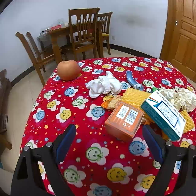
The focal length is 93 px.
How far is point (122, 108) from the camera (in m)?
0.13
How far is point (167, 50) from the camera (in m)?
1.27
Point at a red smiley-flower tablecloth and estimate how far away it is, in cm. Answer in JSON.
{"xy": [84, 136], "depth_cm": 15.6}
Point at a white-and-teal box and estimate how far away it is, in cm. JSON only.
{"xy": [164, 116], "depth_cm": 12.4}
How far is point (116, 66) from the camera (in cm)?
31.4
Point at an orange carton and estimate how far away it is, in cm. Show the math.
Position in the image: (123, 120)
Edge pixels: (110, 114), (138, 129)
Span in pixels = √((138 − 110)² + (129 − 114)²) = 32 px
Real span ≈ 4.3 cm
Distance = focal length × real span ÷ span in pixels = 93 × 4.3 ÷ 32 = 12.5 cm
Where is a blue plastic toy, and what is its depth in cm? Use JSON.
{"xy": [134, 80], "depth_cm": 24.5}
